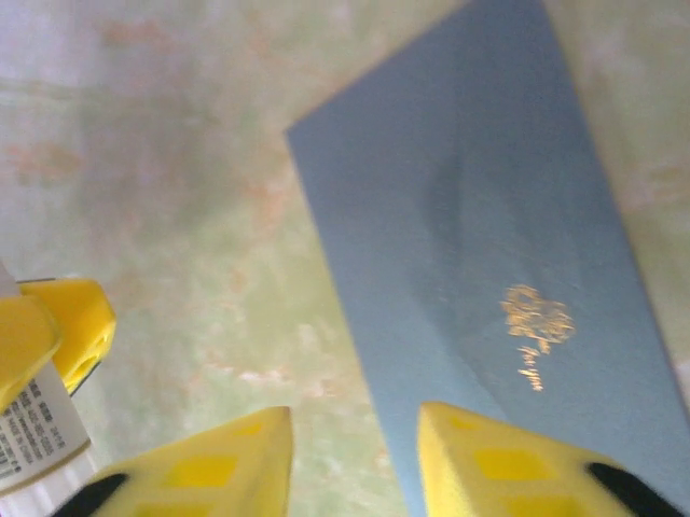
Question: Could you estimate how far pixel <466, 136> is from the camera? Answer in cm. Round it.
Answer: 14

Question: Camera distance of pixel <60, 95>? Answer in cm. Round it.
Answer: 33

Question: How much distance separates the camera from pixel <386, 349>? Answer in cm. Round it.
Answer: 18

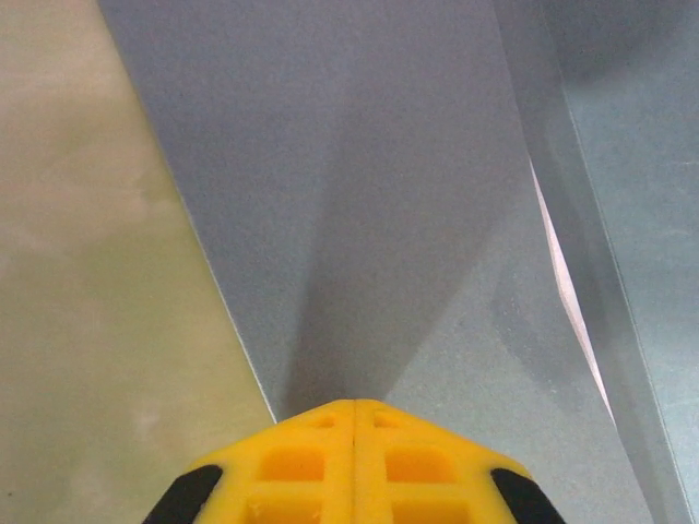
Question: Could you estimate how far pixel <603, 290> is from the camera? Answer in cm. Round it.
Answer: 13

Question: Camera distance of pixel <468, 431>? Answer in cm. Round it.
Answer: 11

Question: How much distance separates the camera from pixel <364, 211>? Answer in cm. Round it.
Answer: 10

